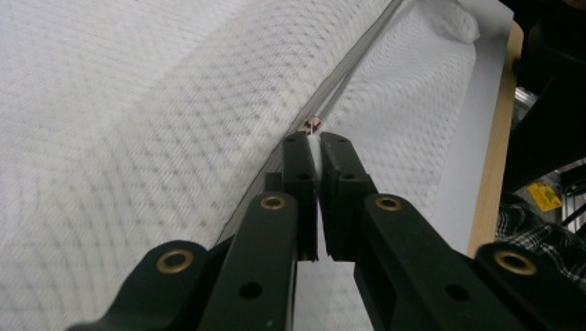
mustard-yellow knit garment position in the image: not in the image
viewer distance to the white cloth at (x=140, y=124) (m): 0.15
